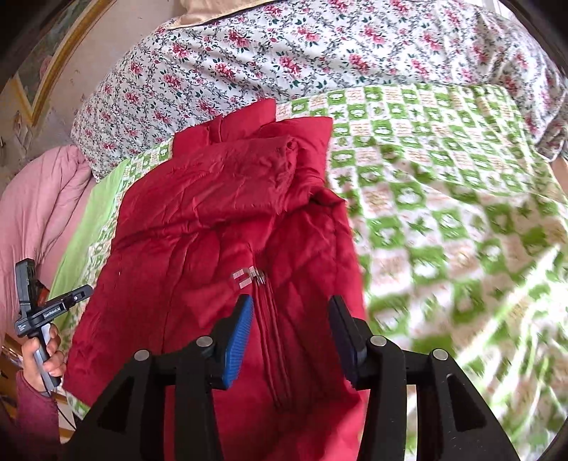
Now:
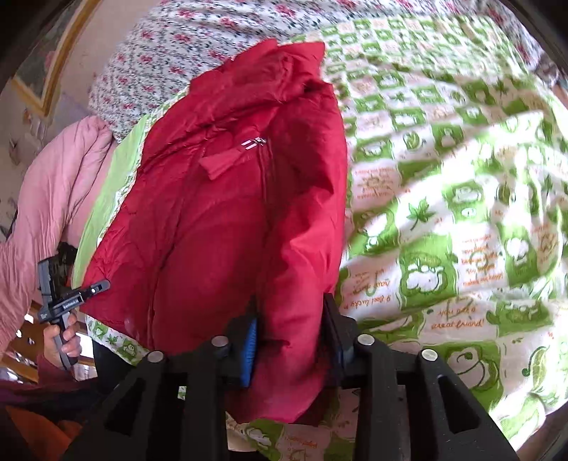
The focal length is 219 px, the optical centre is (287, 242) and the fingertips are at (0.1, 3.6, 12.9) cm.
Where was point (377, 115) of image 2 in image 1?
[394, 257]
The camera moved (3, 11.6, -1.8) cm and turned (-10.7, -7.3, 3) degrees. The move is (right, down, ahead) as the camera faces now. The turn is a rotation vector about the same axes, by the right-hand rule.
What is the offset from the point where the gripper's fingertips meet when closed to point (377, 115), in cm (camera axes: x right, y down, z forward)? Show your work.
Match in image 1: (394, 257)
Lens distortion: too large to triangulate
Estimated depth: about 20.1 cm
Right of the camera: about 10.1 cm
Down from the camera: about -14.4 cm
From the fingertips = (right, down, depth) - fingertips = (10.1, -14.4, 20.1) - (0.1, 3.6, 12.9) = (10.0, -18.0, 7.2) cm
Between the fingers? no
